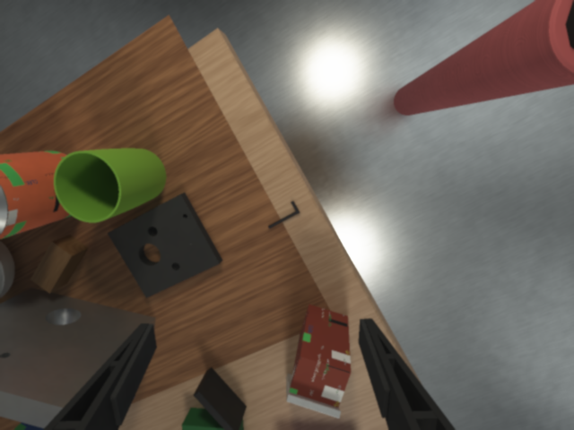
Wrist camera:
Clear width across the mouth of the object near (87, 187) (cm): 6 centimeters
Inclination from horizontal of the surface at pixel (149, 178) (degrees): 88 deg
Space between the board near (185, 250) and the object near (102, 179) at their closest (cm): 1 centimeter
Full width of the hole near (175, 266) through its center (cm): 1 centimeter
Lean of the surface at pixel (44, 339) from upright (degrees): 0 deg
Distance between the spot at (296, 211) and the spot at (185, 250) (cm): 13 centimeters
